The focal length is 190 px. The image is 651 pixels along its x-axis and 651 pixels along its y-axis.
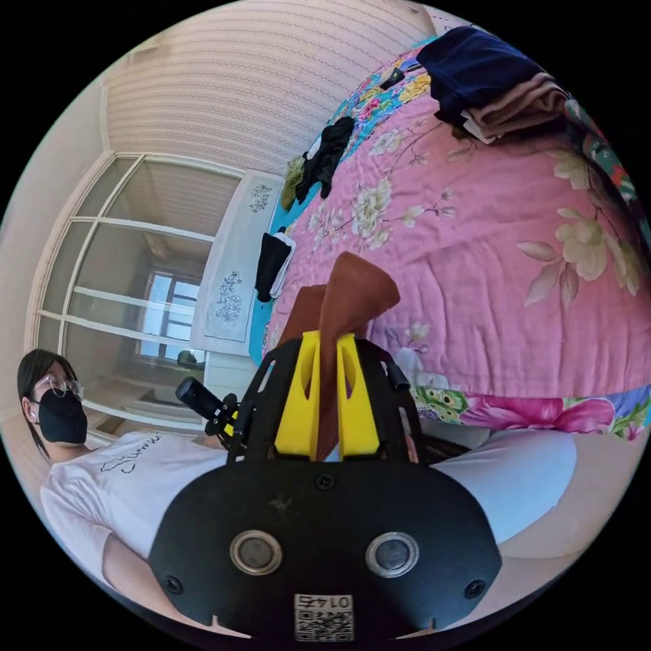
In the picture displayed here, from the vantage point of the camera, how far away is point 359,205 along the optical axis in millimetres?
438

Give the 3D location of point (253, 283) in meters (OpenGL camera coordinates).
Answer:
(-0.566, 0.381, -1.368)

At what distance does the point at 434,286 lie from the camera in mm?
241

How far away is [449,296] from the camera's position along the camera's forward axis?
22.0 centimetres

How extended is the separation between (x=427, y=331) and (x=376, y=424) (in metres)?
0.219

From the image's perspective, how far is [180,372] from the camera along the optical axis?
4.440 feet

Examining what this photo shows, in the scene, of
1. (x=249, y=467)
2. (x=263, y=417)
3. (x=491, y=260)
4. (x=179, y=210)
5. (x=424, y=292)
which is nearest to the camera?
(x=249, y=467)

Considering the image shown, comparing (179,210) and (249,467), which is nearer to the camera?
(249,467)

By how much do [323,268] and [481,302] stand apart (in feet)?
1.498

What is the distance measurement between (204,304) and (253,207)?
3.112ft

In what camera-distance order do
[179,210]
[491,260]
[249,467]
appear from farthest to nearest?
[179,210]
[491,260]
[249,467]

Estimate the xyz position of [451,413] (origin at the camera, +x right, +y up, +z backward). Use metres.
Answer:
(0.164, -0.106, -0.206)

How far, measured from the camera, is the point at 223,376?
1365 millimetres

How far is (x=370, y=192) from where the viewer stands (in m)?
0.402

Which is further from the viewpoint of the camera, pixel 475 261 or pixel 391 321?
pixel 391 321

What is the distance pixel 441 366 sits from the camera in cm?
22.0

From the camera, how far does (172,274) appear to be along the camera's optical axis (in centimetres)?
128.3

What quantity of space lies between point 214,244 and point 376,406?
1649 mm

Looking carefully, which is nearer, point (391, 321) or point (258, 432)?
point (258, 432)

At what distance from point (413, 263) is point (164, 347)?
1769 millimetres

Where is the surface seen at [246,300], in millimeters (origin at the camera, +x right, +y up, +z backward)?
(-610, 246, -1343)

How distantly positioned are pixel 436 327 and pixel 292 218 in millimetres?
1085

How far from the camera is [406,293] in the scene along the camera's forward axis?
281mm
